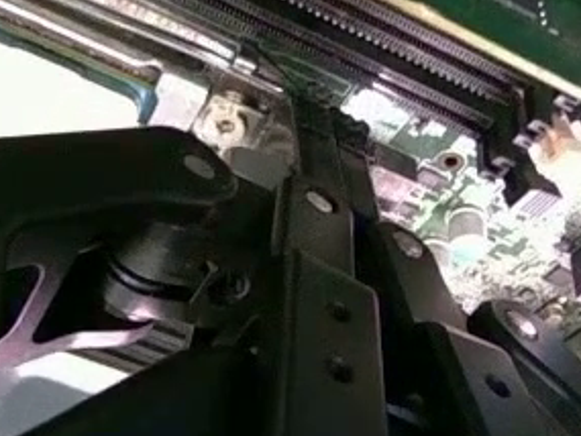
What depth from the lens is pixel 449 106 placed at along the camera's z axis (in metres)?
0.148

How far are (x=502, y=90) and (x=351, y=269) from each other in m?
0.052

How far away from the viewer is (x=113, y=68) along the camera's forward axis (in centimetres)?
14.8

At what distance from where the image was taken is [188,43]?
0.145m

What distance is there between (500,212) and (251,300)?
0.082 meters

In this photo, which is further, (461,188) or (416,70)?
(461,188)

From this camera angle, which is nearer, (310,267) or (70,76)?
(310,267)

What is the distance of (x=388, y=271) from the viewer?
11.7cm

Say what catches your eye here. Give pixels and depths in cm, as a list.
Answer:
- cpu [19, 82]: 14.9 cm

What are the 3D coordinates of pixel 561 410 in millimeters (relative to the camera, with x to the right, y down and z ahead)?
(35, 25, 107)

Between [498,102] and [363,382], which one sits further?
[498,102]

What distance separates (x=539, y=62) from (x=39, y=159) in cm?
6.4

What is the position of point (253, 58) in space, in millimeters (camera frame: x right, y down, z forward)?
(-7, -29, 146)

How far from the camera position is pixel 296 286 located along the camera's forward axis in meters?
0.092

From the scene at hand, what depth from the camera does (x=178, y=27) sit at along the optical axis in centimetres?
14.3

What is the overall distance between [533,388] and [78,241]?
0.207 ft

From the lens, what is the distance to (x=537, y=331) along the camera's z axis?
121mm

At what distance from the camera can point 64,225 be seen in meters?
0.092
